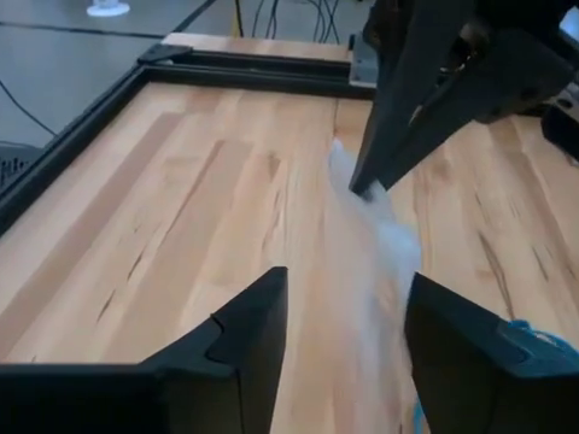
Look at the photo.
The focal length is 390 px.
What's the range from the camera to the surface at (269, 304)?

The estimated depth of the surface at (269, 304) from the camera is 8.0 centimetres.

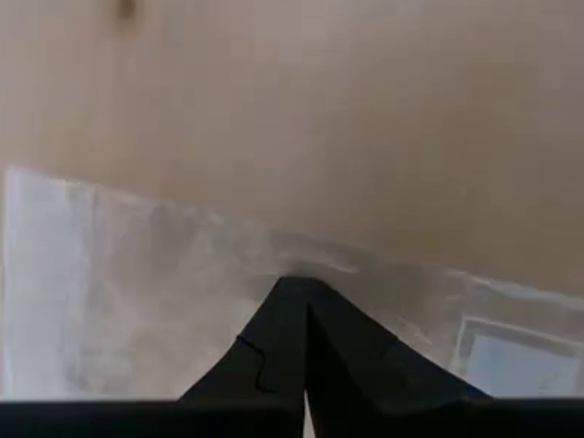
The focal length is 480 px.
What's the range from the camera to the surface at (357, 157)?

The estimated depth of the surface at (357, 157) from the camera is 8.2 centimetres.

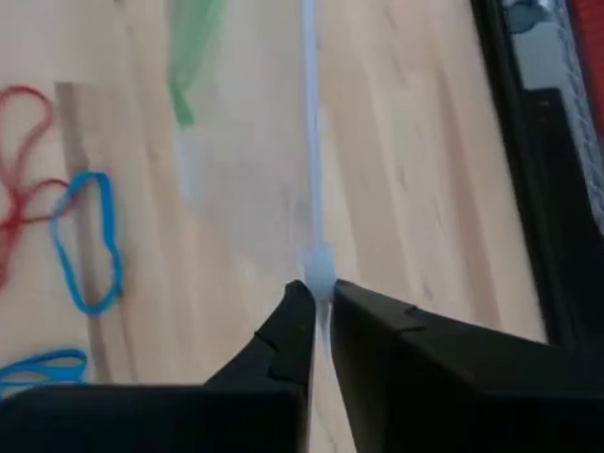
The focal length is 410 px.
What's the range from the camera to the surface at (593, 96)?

The estimated depth of the surface at (593, 96) from the camera is 108.2 centimetres.

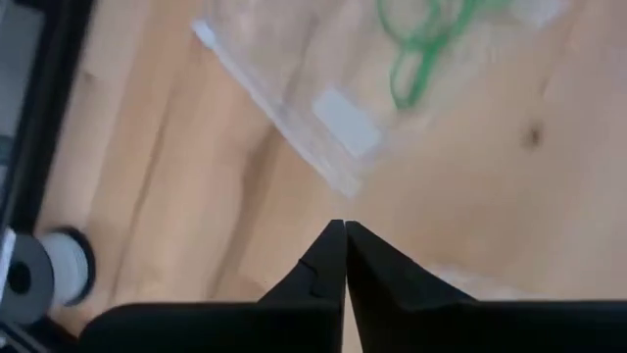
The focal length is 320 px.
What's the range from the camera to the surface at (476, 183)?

The estimated depth of the surface at (476, 183) from the camera is 16.9 centimetres.

